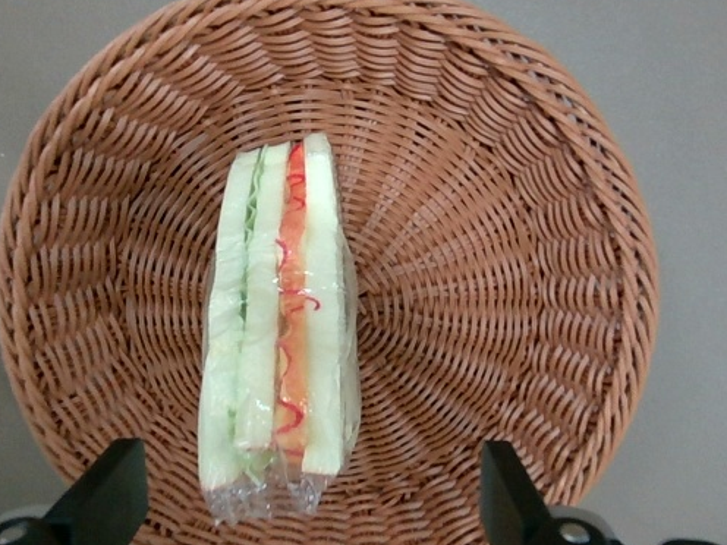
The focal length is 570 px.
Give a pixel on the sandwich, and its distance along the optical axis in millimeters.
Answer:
(279, 333), 204 millimeters

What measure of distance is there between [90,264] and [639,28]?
293 millimetres

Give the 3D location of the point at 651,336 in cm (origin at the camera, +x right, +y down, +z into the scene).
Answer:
(12.4, 2.7, 24.6)

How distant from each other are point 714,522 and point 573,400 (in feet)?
0.49

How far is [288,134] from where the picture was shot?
273mm

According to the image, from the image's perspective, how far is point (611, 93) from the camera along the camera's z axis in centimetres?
28.1

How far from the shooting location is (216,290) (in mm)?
219

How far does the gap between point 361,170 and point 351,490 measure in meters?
0.17

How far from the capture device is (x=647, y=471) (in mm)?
325

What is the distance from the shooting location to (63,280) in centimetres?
26.7

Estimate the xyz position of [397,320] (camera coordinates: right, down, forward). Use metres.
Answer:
(0.017, 0.024, 0.289)

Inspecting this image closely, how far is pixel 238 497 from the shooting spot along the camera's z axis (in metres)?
0.18

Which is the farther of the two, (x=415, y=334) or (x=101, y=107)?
(x=415, y=334)

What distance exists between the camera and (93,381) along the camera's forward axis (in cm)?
28.2

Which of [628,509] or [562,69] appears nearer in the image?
[562,69]

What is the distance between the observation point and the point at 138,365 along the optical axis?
300 millimetres

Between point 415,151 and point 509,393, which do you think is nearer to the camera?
point 415,151

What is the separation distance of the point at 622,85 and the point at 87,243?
0.898ft
